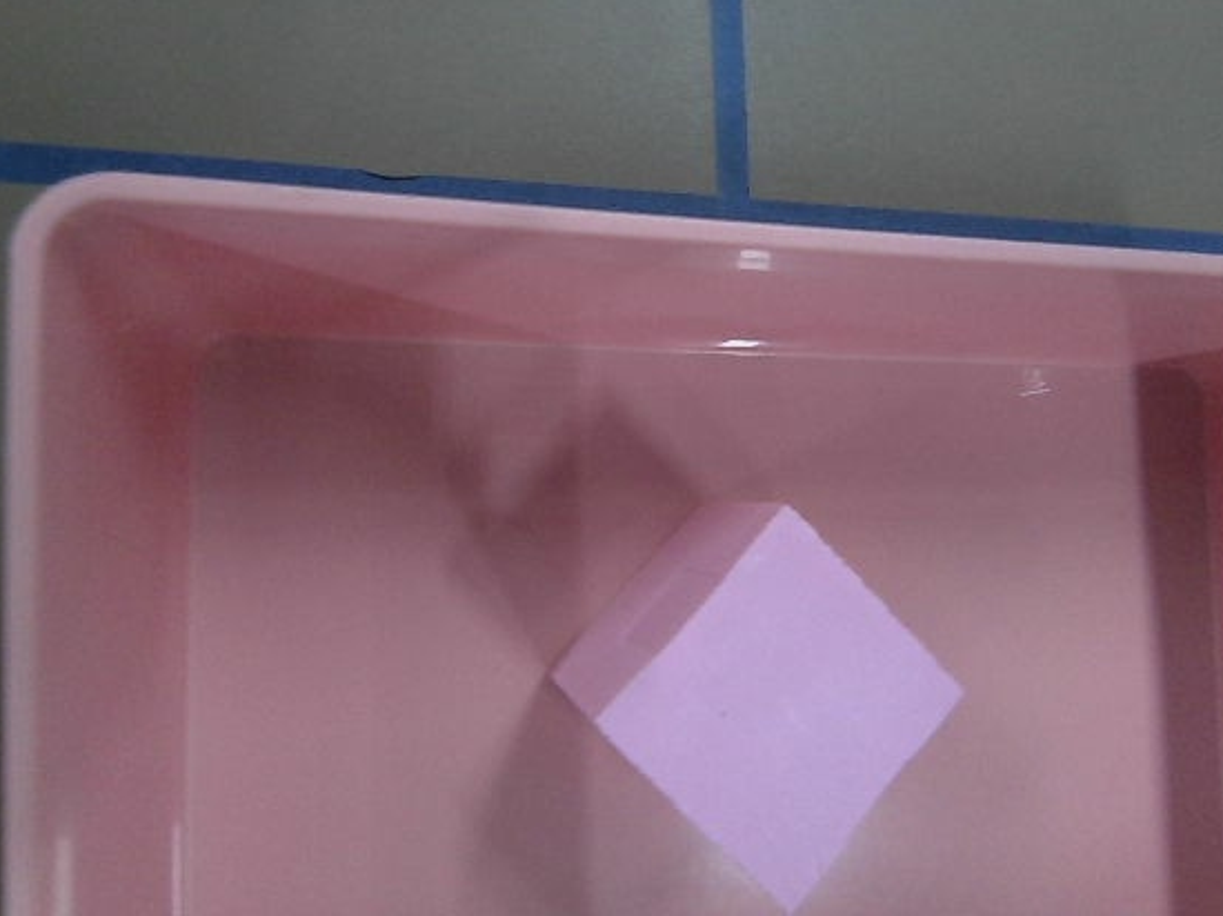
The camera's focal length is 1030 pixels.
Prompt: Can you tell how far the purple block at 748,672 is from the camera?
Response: The depth is 22.7 centimetres.

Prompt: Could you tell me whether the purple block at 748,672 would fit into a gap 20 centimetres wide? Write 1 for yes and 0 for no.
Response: 1

